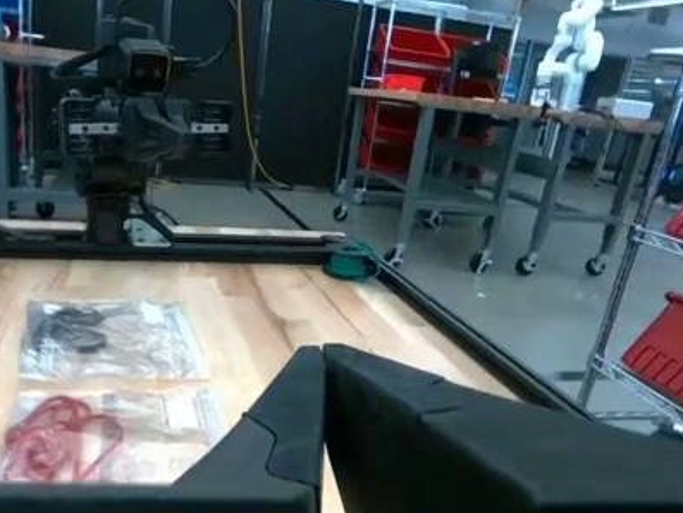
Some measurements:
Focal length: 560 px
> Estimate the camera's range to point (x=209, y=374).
I'd say 46.9 centimetres.
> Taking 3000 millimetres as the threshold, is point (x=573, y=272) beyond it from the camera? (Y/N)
Y
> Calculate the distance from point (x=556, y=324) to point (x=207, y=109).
My estimate is 255.2 centimetres.
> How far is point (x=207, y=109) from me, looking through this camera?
59.1 centimetres from the camera.
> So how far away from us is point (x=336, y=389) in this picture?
Roughly 9.3 centimetres from the viewpoint.
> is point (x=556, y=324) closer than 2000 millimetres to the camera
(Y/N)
N
